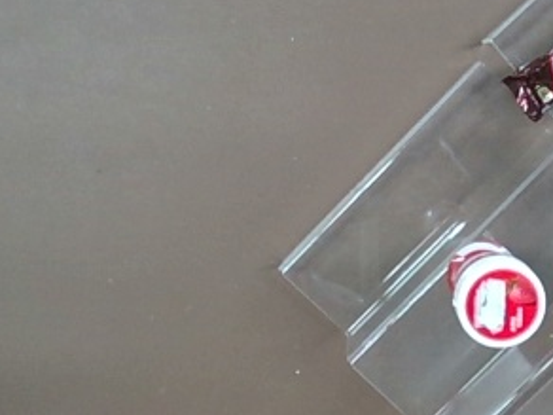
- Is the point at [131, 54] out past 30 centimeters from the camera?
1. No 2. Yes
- 2
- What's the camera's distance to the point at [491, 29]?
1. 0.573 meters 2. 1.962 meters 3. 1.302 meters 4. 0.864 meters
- 1
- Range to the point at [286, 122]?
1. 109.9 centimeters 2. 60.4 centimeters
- 2
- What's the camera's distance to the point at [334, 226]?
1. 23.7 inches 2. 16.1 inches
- 1
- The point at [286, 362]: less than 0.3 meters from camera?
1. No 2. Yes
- 1
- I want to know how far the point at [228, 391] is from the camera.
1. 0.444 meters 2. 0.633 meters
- 2
